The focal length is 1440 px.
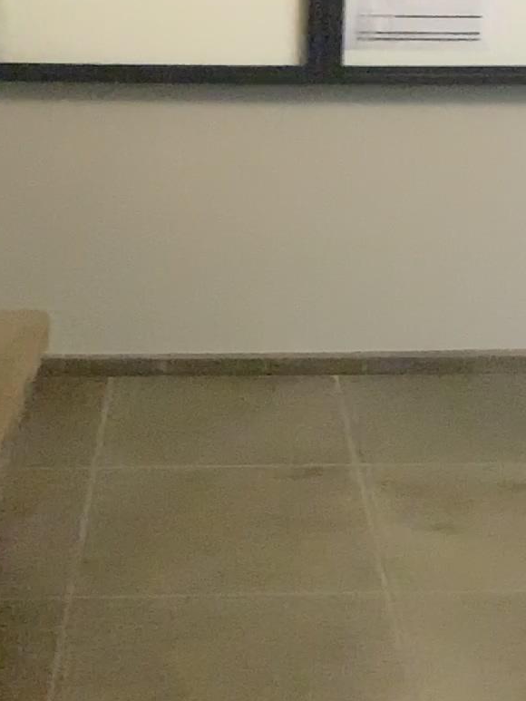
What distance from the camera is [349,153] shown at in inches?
165

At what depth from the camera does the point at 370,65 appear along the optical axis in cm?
410

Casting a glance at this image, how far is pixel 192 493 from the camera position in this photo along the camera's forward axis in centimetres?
355

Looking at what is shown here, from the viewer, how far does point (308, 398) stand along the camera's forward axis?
4.17 meters

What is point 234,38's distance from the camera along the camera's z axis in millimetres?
4079

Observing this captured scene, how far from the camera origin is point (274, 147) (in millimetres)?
4172

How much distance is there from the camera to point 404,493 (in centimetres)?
355

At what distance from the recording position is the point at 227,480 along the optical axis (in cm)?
363
